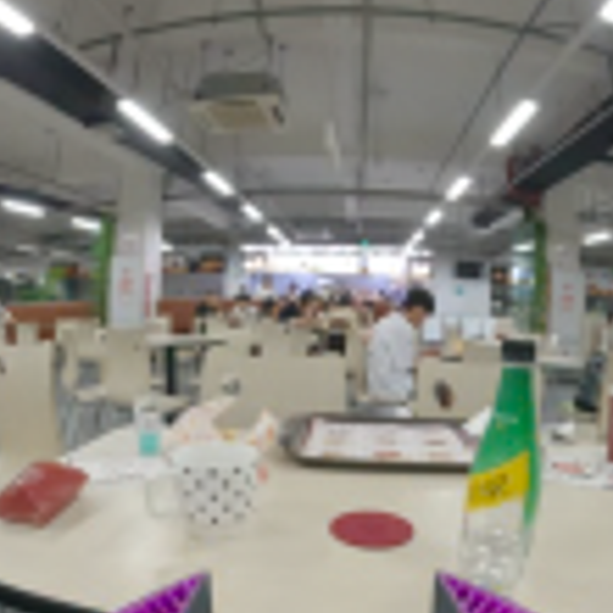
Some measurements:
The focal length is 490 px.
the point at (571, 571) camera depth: 0.36m
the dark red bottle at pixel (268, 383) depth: not found
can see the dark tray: 1
